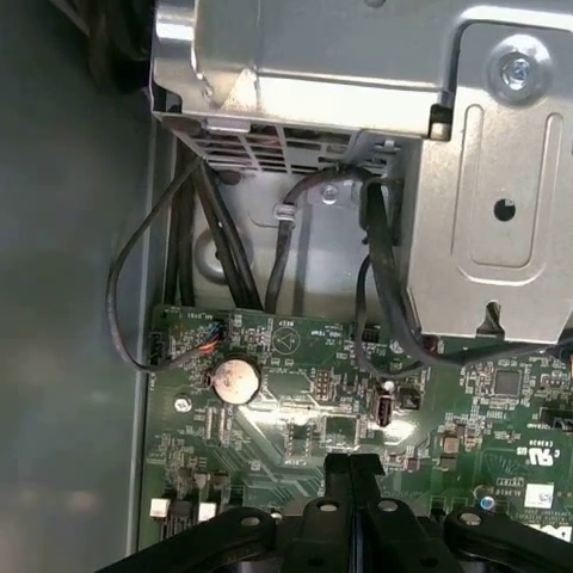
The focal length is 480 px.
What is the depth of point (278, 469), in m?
0.22
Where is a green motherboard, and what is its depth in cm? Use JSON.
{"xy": [505, 435], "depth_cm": 22.0}
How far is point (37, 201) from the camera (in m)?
0.12
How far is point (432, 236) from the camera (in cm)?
12.9
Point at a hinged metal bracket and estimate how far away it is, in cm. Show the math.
Position in the image: (497, 214)
Endpoints: (488, 302), (515, 27)
Size in pixels = sqrt((515 - 488)**2 + (302 - 27)**2) = 276 px
Physical size ~ 7.4 cm
Distance from the camera = focal length * physical size / size in pixels = 480 * 7.4 / 276 = 12.9 cm
